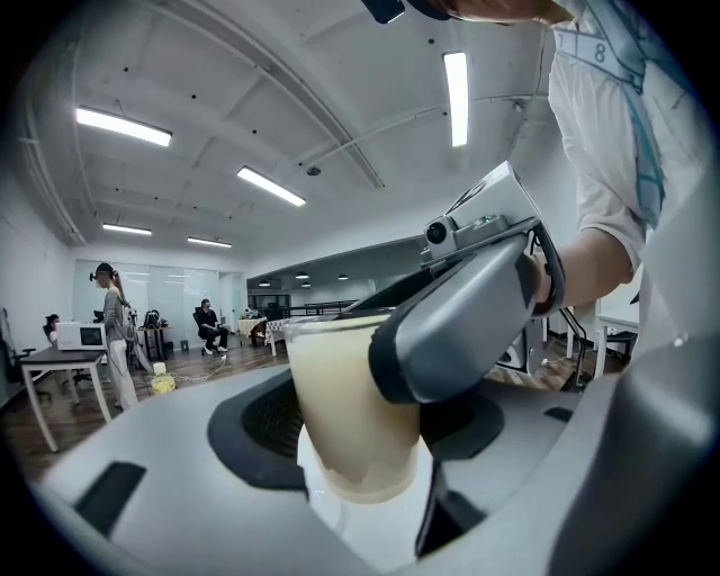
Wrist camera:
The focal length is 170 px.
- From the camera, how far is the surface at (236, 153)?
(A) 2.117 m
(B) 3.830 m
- (A)
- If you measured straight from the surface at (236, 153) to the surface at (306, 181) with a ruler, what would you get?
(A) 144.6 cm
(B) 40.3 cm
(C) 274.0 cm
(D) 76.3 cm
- (A)
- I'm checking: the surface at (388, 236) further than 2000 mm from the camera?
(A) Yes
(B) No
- (A)
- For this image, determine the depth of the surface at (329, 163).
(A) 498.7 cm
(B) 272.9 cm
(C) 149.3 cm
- (B)
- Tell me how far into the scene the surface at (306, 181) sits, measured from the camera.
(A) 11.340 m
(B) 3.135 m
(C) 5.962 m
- (B)
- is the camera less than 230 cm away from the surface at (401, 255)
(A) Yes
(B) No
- (B)
